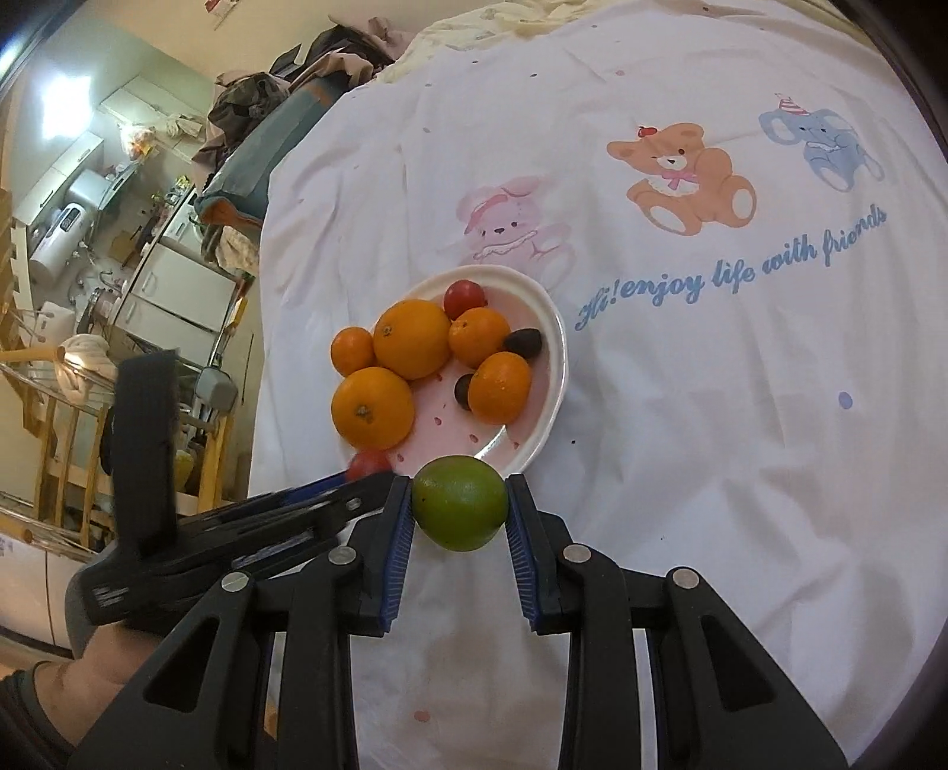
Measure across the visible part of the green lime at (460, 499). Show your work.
Real size ≈ 3.1 cm
Endpoints: (460, 455), (460, 551)
Apparent size = 551 - 455 = 96 px
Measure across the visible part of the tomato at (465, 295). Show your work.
Real size ≈ 3.2 cm
Endpoints: (443, 305), (482, 288)
Apparent size = √((482 - 443)² + (305 - 288)²) = 43 px
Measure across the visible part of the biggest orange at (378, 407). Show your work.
Real size ≈ 6.1 cm
Endpoints: (331, 417), (412, 401)
Apparent size = √((412 - 331)² + (417 - 401)²) = 83 px
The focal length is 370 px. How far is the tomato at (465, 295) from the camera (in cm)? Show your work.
Depth = focal length × real size / apparent size = 370 × 3.2 / 43 = 27.5 cm
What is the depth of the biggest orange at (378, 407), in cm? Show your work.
Depth = focal length × real size / apparent size = 370 × 6.1 / 83 = 27.2 cm
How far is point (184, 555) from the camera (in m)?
0.09
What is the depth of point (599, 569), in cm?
7.1
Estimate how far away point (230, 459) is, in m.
1.49
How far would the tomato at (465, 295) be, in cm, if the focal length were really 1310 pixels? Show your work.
Depth = focal length × real size / apparent size = 1310 × 3.2 / 43 = 97.5 cm
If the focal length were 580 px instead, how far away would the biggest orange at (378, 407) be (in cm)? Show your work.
Depth = focal length × real size / apparent size = 580 × 6.1 / 83 = 42.6 cm
